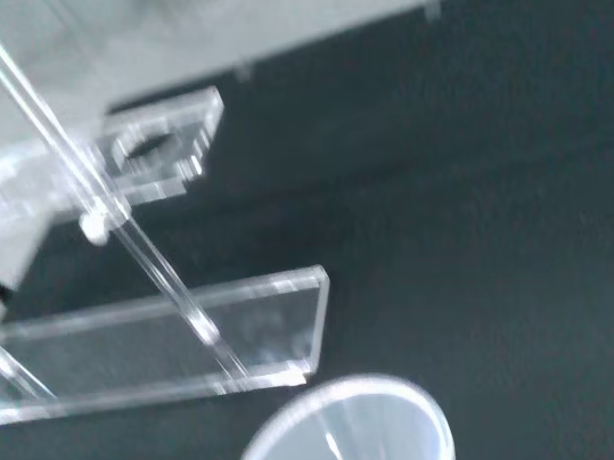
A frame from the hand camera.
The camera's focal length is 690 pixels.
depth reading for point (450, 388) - 44.9cm
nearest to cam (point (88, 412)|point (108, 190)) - Point (108, 190)
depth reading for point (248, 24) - 119.0cm
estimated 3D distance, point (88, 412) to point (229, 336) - 12.6cm
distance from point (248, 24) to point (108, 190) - 82.8cm
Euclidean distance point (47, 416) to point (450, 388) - 33.0cm
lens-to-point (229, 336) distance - 55.5cm
